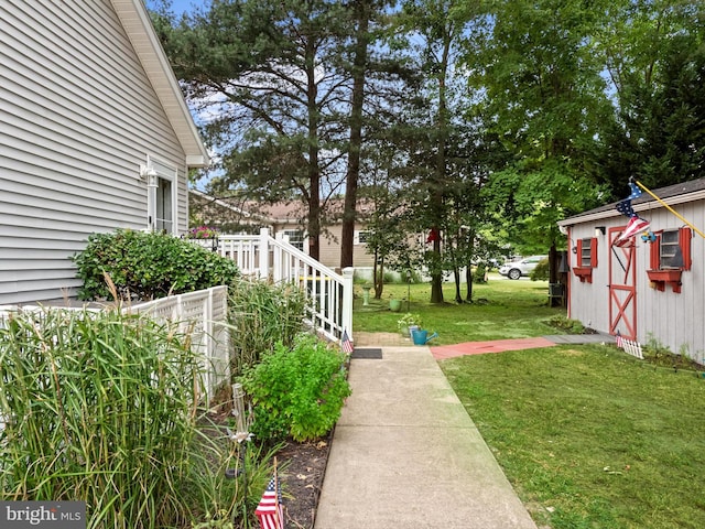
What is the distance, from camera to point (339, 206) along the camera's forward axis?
15.8 m

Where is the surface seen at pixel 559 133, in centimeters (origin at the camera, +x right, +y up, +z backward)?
(621, 393, -1370)

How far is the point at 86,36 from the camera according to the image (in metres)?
5.73

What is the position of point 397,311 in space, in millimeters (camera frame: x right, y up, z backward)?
(1264, -1326, -12891)

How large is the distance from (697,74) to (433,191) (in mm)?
7607

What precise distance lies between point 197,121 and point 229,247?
8.07 m

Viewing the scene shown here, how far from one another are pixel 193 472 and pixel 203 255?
388 centimetres

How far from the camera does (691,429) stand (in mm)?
4105

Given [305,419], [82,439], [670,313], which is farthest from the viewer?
[670,313]

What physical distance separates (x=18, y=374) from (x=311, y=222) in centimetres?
1242

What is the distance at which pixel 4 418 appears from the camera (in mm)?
1939

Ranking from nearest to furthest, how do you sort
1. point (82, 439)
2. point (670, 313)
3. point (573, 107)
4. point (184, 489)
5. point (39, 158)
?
point (82, 439) → point (184, 489) → point (39, 158) → point (670, 313) → point (573, 107)

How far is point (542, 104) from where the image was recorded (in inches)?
557

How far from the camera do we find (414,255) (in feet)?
50.8

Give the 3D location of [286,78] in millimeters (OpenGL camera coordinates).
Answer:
(-1962, 5556, -13625)

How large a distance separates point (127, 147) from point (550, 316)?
10.5 meters

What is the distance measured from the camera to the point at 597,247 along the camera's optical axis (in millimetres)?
9367

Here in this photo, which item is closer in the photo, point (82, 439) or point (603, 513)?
point (82, 439)

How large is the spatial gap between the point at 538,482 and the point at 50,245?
17.4 feet

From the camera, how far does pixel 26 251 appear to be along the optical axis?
4691mm

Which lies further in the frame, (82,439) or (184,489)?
(184,489)

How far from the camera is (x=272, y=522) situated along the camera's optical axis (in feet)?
6.39

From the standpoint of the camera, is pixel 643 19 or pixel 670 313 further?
pixel 643 19
